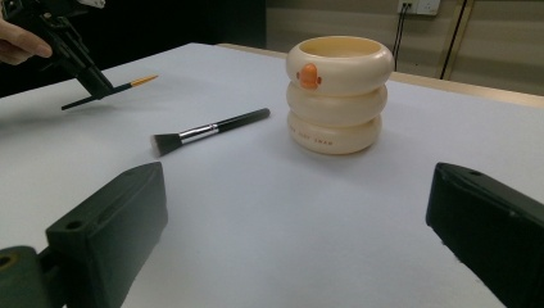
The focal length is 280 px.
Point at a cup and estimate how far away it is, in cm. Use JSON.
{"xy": [339, 93], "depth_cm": 24.5}
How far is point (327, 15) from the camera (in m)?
1.536
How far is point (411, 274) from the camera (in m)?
0.180
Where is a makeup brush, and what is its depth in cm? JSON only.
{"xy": [209, 130], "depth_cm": 32.9}
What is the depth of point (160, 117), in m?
0.380
